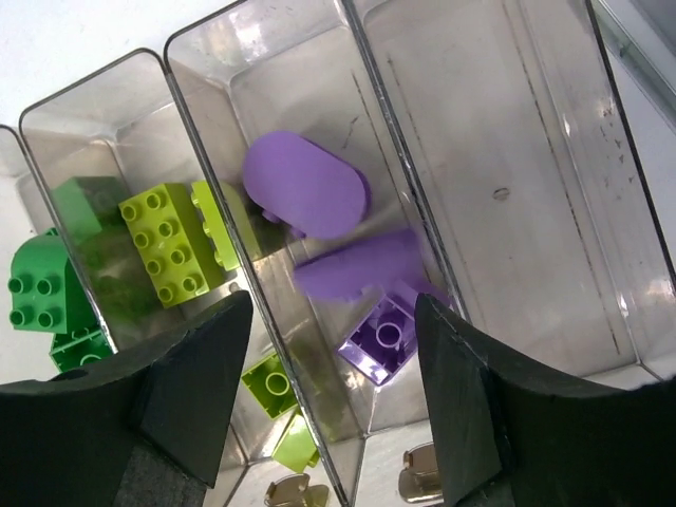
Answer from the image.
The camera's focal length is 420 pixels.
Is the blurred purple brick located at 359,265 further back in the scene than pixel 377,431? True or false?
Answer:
False
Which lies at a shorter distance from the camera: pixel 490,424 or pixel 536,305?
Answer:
Pixel 490,424
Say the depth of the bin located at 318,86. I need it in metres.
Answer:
0.220 m
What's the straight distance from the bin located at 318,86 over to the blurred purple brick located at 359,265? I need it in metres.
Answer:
0.098 m
